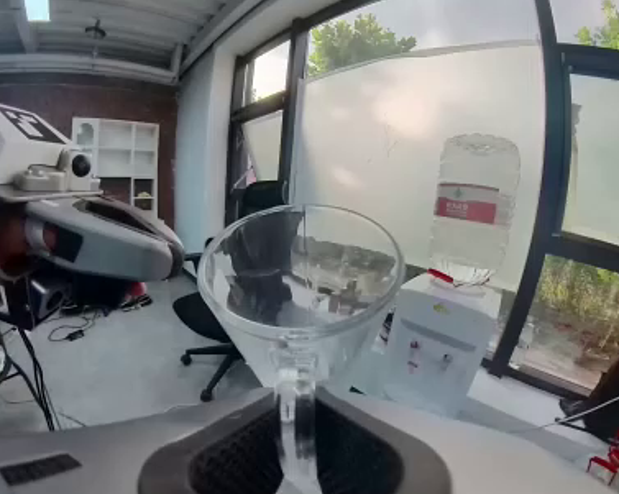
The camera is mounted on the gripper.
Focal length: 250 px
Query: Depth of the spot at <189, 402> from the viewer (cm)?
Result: 109.4
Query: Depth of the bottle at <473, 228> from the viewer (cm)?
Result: 62.4
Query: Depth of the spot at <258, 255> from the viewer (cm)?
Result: 12.8
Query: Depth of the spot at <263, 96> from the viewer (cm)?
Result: 219.9
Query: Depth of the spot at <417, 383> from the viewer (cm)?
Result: 74.2
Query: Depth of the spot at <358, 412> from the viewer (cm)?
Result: 7.7
